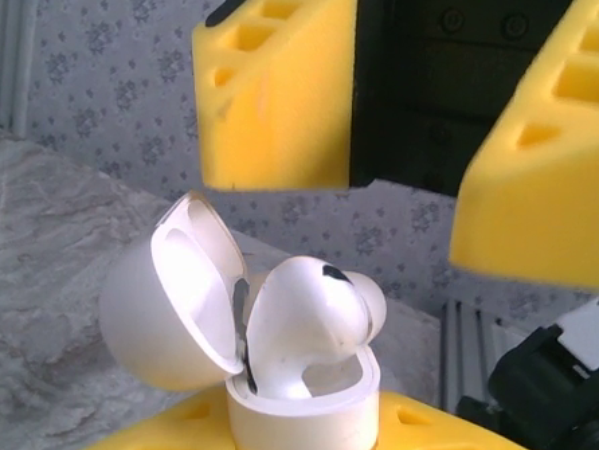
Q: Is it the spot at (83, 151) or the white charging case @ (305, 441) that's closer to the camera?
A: Of the spot at (83, 151) and the white charging case @ (305, 441), the lower depth value goes to the white charging case @ (305, 441).
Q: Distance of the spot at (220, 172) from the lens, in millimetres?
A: The spot at (220, 172) has a depth from the camera of 97 millimetres.
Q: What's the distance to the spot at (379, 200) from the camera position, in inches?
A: The spot at (379, 200) appears at a camera distance of 28.6 inches.
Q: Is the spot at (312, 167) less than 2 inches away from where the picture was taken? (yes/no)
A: No
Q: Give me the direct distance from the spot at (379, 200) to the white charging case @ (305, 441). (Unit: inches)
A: The distance separating the spot at (379, 200) and the white charging case @ (305, 441) is roughly 26.6 inches.
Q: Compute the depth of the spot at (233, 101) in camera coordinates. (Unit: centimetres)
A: The distance from the camera to the spot at (233, 101) is 9.5 centimetres.
